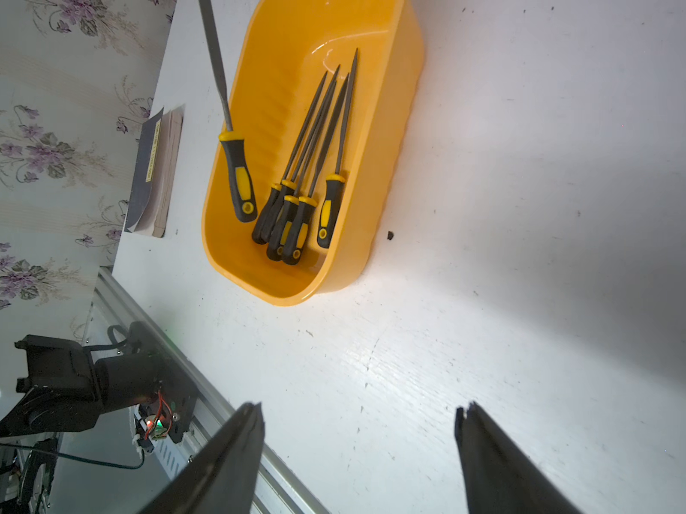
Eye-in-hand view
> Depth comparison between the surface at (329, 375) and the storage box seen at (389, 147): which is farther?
The surface at (329, 375)
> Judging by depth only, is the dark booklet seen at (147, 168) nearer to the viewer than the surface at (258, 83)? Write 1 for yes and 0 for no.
0
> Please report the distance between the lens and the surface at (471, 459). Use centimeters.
8.0 centimeters
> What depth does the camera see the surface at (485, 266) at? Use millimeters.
189 millimeters
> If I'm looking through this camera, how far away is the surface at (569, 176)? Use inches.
6.6 inches
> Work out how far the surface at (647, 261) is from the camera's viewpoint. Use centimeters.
14.5 centimeters
